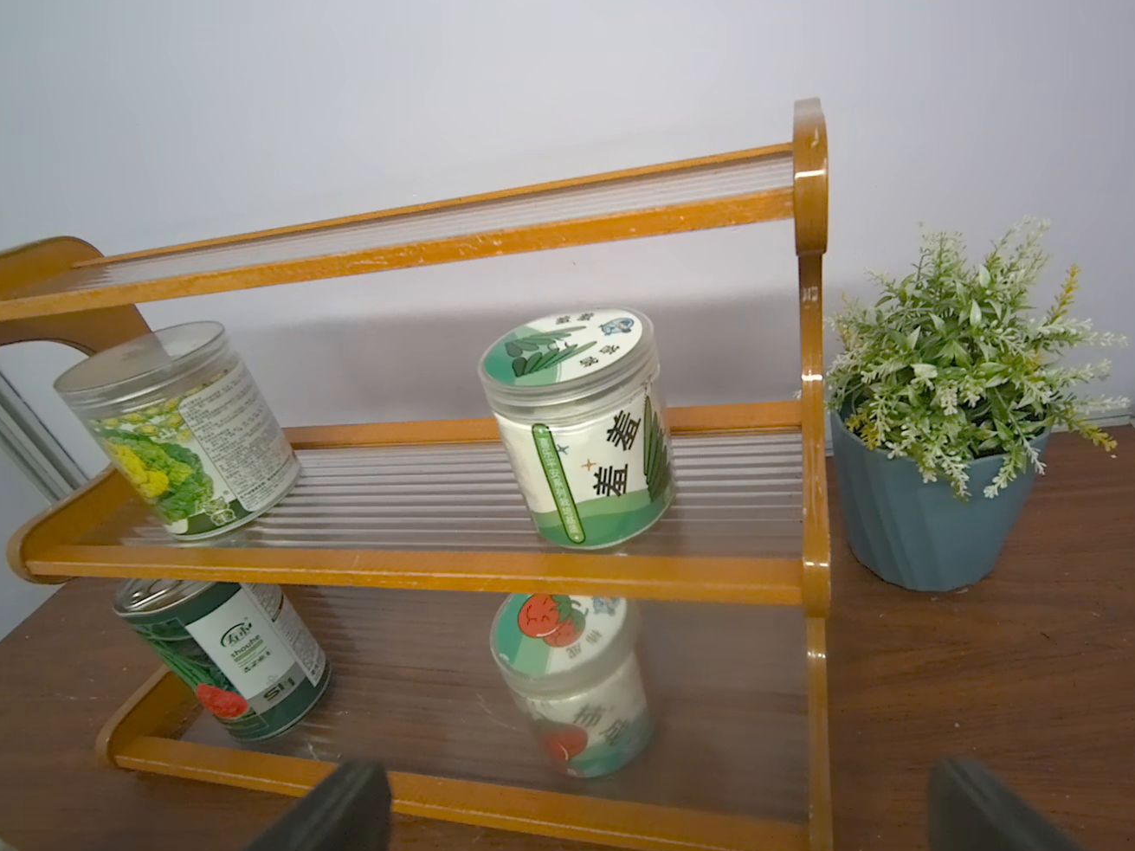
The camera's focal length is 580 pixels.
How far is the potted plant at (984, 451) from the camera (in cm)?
35.9
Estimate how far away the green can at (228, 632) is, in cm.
39.6
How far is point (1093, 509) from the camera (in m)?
0.46
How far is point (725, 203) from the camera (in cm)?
19.7
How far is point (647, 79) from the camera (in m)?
0.45
